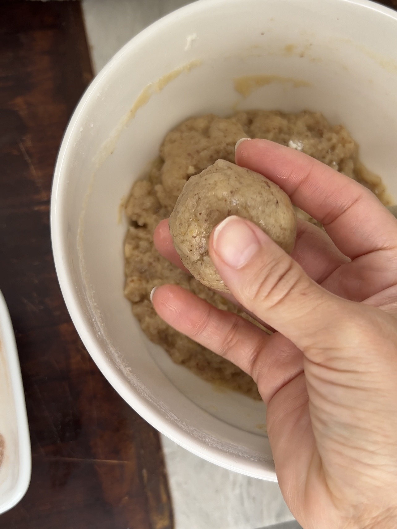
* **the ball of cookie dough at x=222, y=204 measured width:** 39 mm
